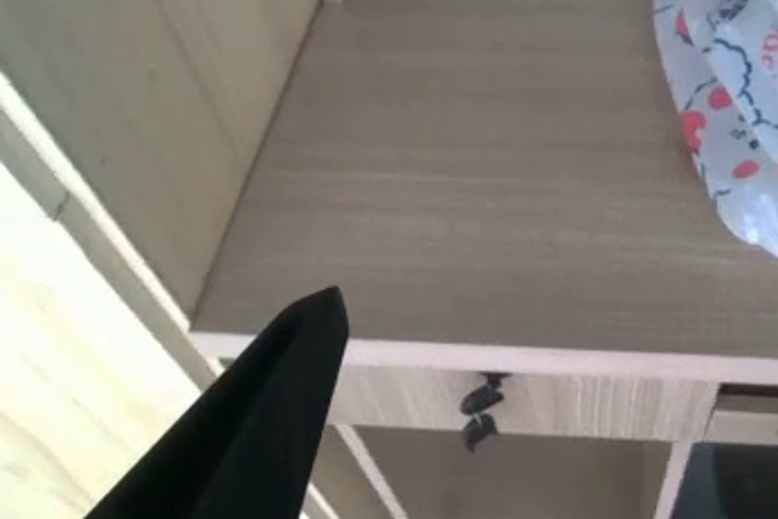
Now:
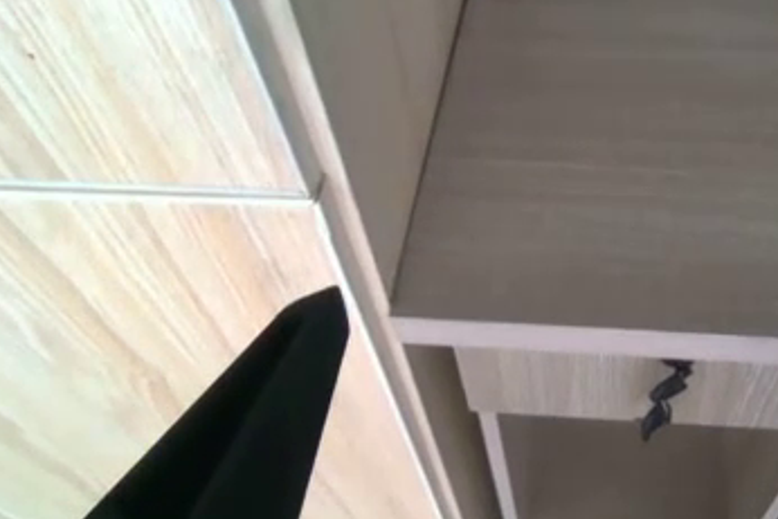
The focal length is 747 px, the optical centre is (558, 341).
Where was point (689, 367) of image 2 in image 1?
[500, 379]
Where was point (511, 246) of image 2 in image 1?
[322, 259]
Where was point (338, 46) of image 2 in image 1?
[72, 66]
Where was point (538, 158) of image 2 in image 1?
[364, 170]
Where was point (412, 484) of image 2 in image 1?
hidden
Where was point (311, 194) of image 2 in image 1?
[49, 214]
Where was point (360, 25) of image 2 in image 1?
[115, 44]
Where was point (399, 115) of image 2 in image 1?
[197, 131]
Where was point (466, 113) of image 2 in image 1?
[300, 125]
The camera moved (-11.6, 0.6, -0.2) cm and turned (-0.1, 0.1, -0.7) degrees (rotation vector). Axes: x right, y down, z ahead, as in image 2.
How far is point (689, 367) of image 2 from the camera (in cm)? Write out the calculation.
Match in image 1: (500, 379)
Lens distortion: small
With the camera's turn undone = (500, 379) rotated by (0.1, -0.1, 0.7) degrees = (498, 377)
Shift in x = 498 - 689 = -191 px
Pixels from centre = 498 - 558 = -60 px
Depth = (focal length × move right - pixels from centre × move ahead) / shift = (747 × (-11.6) - (-60) × (-0.2)) / (-191) = (-8665.2 - 12) / (-191) = -8677.2 / (-191) = 45.4 cm
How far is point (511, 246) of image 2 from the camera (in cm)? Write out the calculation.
Match in image 1: (322, 259)
Lens distortion: small
With the camera's turn undone = (322, 259) rotated by (0.1, -0.1, 0.7) degrees = (322, 255)
Shift in x = 322 - 511 = -189 px
Pixels from centre = 322 - 558 = -236 px
Depth = (focal length × move right - pixels from centre × move ahead) / shift = (747 × (-11.6) - (-236) × (-0.2)) / (-189) = (-8665.2 - 47.2) / (-189) = -8712.4 / (-189) = 46.1 cm
